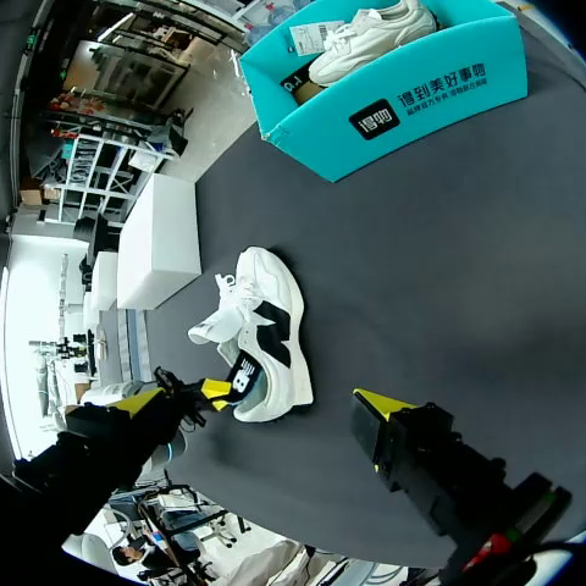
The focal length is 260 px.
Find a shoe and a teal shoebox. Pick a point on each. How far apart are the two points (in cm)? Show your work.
Shoe: at (264, 296), depth ≈ 40.0 cm
Teal shoebox: at (327, 143), depth ≈ 28.1 cm
Difference across the image ≈ 21.4 cm
Depth difference = 40.0 − 28.1 = 11.9 cm
Straight-line distance = √(difference across the image² + depth difference²) = √(21.4² + 11.9²) = 24.5 cm
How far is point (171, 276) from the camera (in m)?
0.619
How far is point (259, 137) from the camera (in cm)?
51.0
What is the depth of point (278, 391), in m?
0.354
